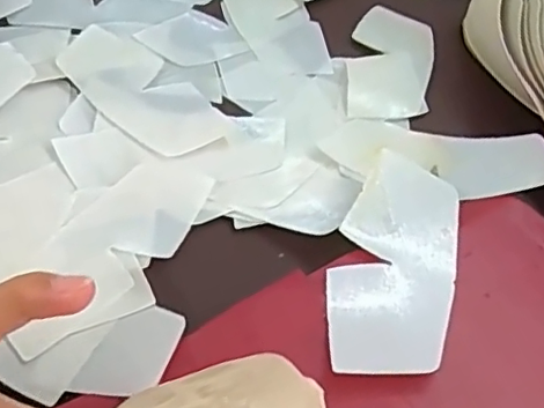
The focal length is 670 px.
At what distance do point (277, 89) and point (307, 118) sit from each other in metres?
0.03

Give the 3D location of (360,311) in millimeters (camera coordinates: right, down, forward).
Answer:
(39, 48, 300)

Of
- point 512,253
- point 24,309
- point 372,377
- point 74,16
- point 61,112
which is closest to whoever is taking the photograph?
point 24,309

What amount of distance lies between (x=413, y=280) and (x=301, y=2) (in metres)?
0.27

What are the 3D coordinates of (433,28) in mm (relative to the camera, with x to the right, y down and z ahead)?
(121, -132, 503)

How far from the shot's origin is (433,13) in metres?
0.52

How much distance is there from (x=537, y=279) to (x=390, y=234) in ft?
0.24

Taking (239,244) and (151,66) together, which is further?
(151,66)

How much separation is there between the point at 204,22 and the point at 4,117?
0.16m

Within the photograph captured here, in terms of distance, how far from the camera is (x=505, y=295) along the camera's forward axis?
0.32m

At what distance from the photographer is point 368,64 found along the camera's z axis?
1.523 feet

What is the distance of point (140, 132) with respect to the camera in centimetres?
40.5

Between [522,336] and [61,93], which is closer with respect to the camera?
[522,336]

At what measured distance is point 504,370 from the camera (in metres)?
0.29

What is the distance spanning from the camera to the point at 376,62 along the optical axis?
465mm

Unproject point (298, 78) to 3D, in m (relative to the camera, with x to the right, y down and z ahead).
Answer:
(0.018, -0.086, 0.456)

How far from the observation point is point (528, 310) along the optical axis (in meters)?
0.32

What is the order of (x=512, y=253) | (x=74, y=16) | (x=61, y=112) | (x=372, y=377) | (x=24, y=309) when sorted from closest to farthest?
(x=24, y=309), (x=372, y=377), (x=512, y=253), (x=61, y=112), (x=74, y=16)

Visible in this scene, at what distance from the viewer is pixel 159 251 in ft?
1.14

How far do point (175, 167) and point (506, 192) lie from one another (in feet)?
0.61

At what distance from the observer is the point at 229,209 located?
14.57 inches

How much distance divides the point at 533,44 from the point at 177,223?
0.24 meters
